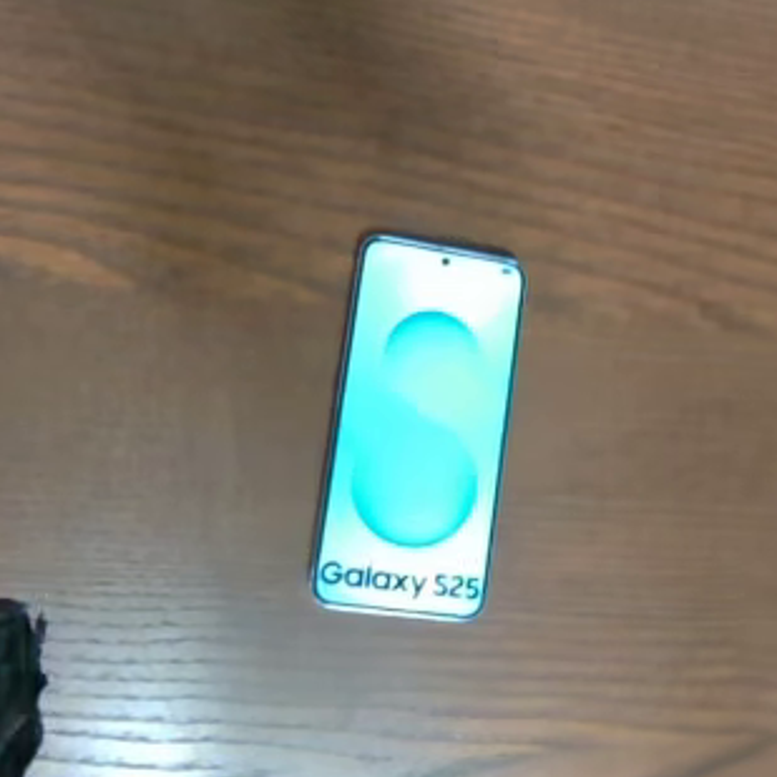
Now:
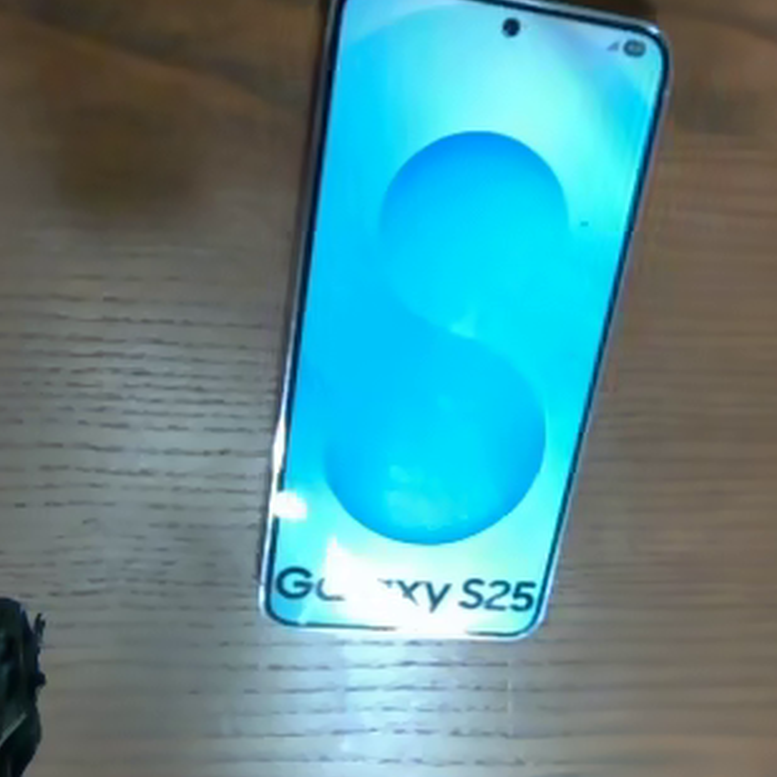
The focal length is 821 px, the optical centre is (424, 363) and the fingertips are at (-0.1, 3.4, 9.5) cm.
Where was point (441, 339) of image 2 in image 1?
[417, 421]
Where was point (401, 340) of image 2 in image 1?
[396, 421]
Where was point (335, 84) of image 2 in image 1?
[361, 286]
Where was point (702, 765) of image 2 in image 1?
[609, 754]
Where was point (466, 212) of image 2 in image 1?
[427, 351]
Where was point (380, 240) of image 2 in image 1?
[384, 365]
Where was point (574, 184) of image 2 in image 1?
[482, 339]
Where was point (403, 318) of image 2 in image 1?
[396, 408]
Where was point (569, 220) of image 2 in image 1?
[481, 358]
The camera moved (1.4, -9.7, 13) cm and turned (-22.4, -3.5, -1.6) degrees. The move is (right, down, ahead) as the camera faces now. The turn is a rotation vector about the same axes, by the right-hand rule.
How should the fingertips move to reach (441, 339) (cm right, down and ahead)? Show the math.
Same point in image 1: (417, 421)
Lens distortion: small
Without the rotation = (417, 421) rotated by (22.4, 3.5, 1.6) degrees = (472, 91)
Disparity in y = 91 − 339 = -248 px
Pixels from centre = 91 − 363 = -272 px
Depth = (focal length × move down − pixels from centre × move ahead) / disparity = (821 × (-9.7) − (-272) × 13) / (-248) = (-7963.7 − (-3536)) / (-248) = -4427.7 / (-248) = 17.9 cm
Right of the camera = (x − centre x) × depth / focal length = (441 − 424) × 17.9 / 821 = 0.4 cm
Down from the camera = (y − centre y) × depth / focal length = (339 − 363) × 17.9 / 821 = -0.5 cm
Offset = (right, down, depth) − fingertips = (0.4, -0.5, 17.9) − (-0.1, 3.4, 9.5) = (0.5, -3.9, 8.4) cm
Would the fingertips close on that exact spot? no
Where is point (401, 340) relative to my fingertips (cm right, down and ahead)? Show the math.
Same point in image 1: (396, 421)
Lens distortion: small
Without the rotation = (396, 421) rotated by (22.4, 3.5, 1.6) degrees = (450, 90)
Disparity in y = 90 − 340 = -250 px
Pixels from centre = 90 − 363 = -273 px
Depth = (focal length × move down − pixels from centre × move ahead) / disparity = (821 × (-9.7) − (-273) × 13) / (-250) = (-7963.7 − (-3549)) / (-250) = -4414.7 / (-250) = 17.7 cm
Right of the camera = (x − centre x) × depth / focal length = (401 − 424) × 17.7 / 821 = -0.5 cm
Down from the camera = (y − centre y) × depth / focal length = (340 − 363) × 17.7 / 821 = -0.5 cm
Offset = (right, down, depth) − fingertips = (-0.5, -0.5, 17.7) − (-0.1, 3.4, 9.5) = (-0.4, -3.9, 8.2) cm
Would the fingertips close on that exact spot? no
